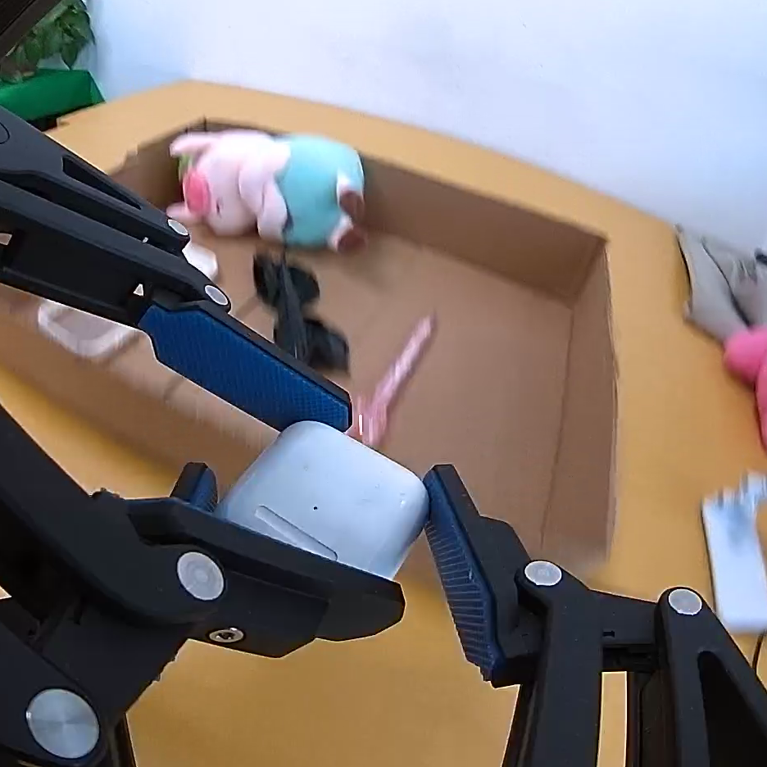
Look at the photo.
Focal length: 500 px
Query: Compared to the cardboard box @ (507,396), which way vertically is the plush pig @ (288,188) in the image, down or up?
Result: up
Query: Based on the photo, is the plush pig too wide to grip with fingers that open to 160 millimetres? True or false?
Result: false
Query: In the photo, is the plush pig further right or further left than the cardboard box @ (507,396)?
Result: left
